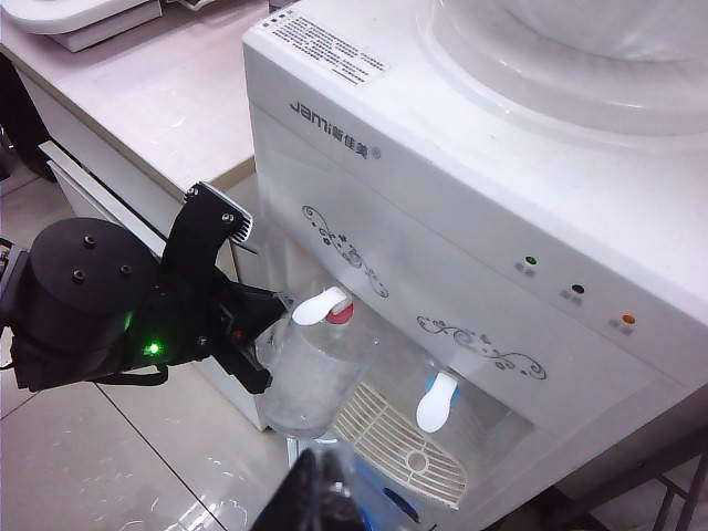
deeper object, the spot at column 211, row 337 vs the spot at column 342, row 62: the spot at column 211, row 337
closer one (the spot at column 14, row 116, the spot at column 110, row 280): the spot at column 110, row 280
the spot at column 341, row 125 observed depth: 27.1 cm
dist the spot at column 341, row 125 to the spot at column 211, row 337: 18.7 cm
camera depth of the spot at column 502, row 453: 39.0 cm
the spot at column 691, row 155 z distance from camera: 24.6 cm
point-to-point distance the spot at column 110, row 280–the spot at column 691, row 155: 30.1 cm
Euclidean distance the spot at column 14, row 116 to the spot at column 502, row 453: 148.4 cm
